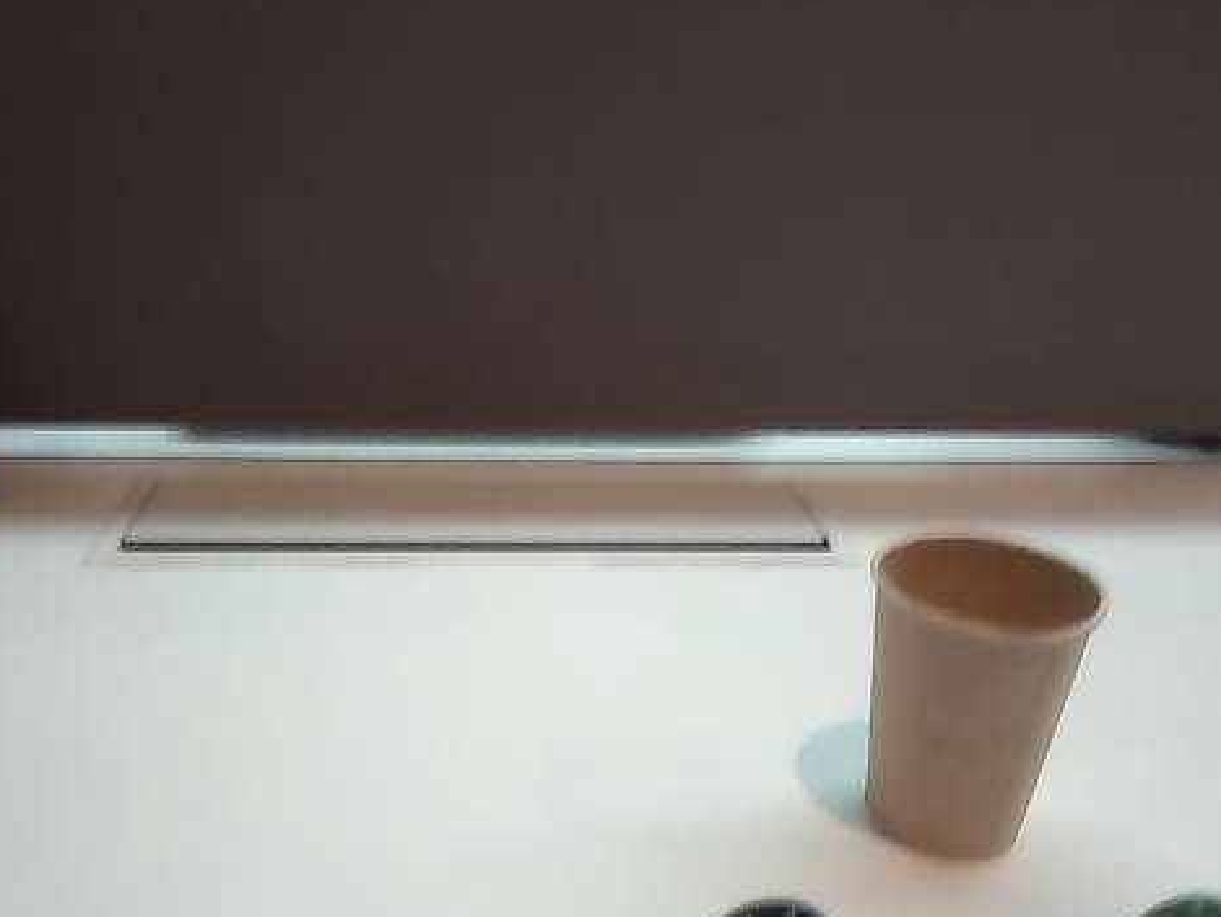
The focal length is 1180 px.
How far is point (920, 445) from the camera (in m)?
0.78
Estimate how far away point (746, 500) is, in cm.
69.0
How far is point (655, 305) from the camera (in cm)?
68.7
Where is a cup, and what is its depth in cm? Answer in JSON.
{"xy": [965, 728], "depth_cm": 37.3}
